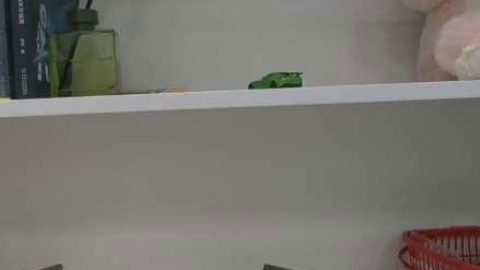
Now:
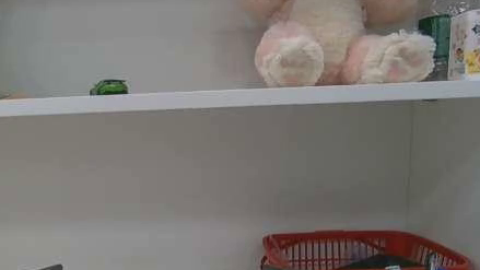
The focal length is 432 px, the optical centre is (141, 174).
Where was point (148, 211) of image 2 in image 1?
[280, 208]
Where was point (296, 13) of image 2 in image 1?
[475, 4]
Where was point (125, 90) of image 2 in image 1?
[300, 83]
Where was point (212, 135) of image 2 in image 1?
[349, 130]
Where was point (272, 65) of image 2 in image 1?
[475, 56]
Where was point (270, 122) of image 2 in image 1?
[408, 117]
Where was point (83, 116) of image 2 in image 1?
[218, 111]
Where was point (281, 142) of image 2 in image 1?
[418, 137]
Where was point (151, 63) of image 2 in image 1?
[290, 57]
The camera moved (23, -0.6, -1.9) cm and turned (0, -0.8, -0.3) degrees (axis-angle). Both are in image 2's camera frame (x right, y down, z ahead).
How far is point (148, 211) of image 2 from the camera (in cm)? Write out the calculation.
Same point in image 1: (280, 208)
Lens distortion: small
Without the rotation = (280, 208) rotated by (0, 0.8, 0.3) degrees = (287, 209)
Disparity in x = 287 - 148 = 139 px
Pixels from centre = 287 - 141 = 146 px
Depth = (focal length · move right - pixels from centre · move ahead) / disparity = (432 · 23 - 146 · (-1.9)) / 139 = (9936 - (-277.4)) / 139 = 10213.4 / 139 = 73.5 cm
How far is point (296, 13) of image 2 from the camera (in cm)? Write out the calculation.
Same point in image 1: (475, 4)
Lens distortion: small
Without the rotation = (475, 4) rotated by (0, 0.8, 0.3) degrees = (486, 4)
Disparity in x = 486 - 296 = 190 px
Pixels from centre = 486 - 141 = 345 px
Depth = (focal length · move right - pixels from centre · move ahead) / disparity = (432 · 23 - 345 · (-1.9)) / 190 = (9936 - (-655.5)) / 190 = 10591.5 / 190 = 55.7 cm
